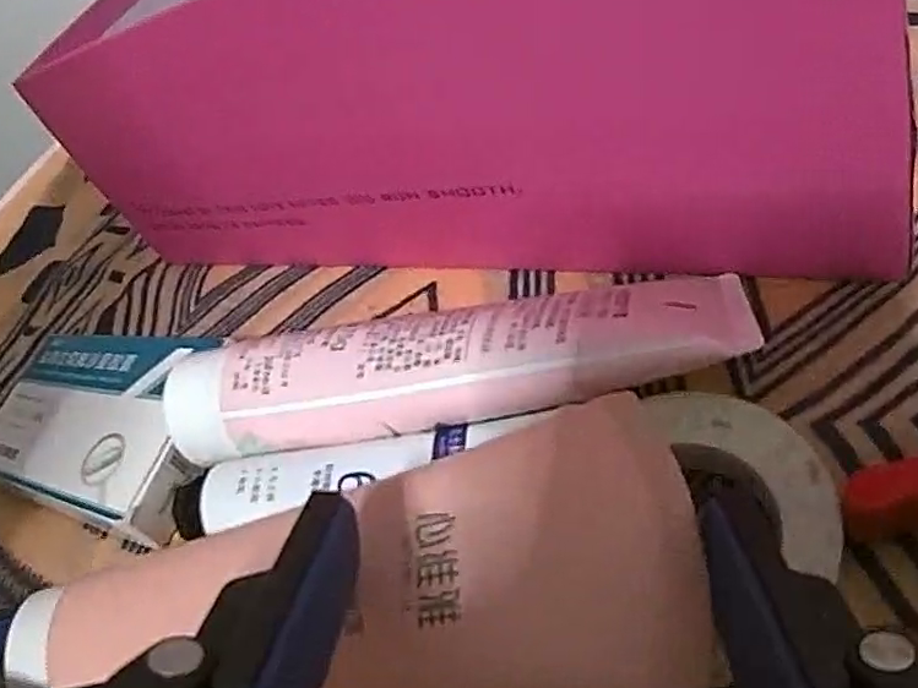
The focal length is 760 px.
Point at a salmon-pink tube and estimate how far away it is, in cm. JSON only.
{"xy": [413, 371], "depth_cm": 16.0}
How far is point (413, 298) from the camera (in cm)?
22.4
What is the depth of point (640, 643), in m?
0.109
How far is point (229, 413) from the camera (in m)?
0.174
